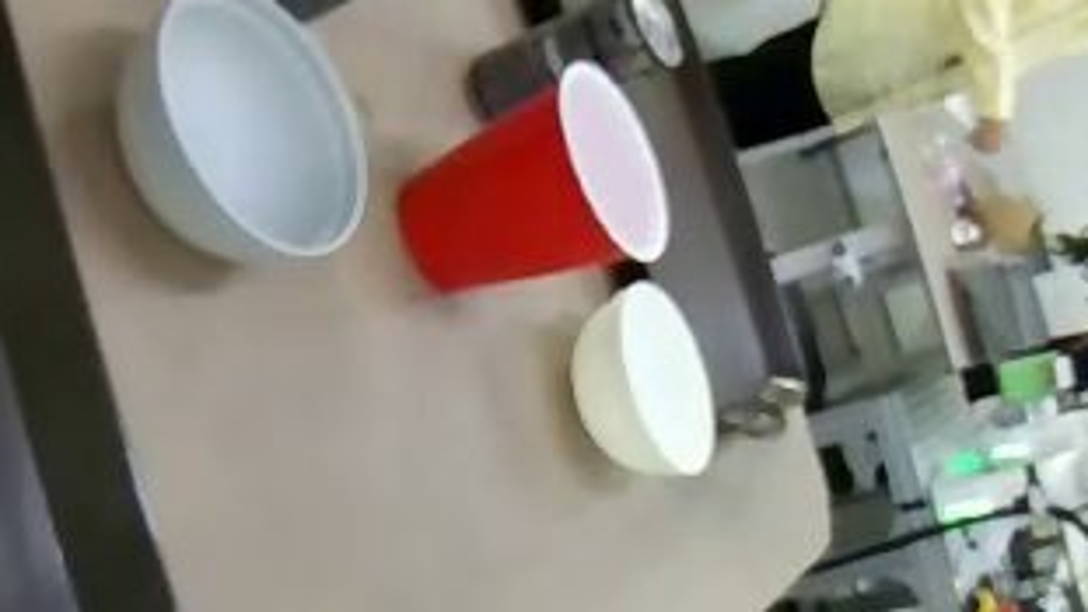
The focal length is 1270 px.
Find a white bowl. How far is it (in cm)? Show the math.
Pixel: (239, 141)
Endpoints: (172, 2), (299, 256)
Size in pixels = sqrt((299 - 172)^2 + (256 - 2)^2) = 284 px
True size: about 10.8 cm
Depth = focal length * true size / size in pixels = 1270 * 10.8 / 284 = 48.3 cm
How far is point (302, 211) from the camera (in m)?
0.491
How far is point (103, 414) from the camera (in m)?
0.395
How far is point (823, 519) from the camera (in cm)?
100.2
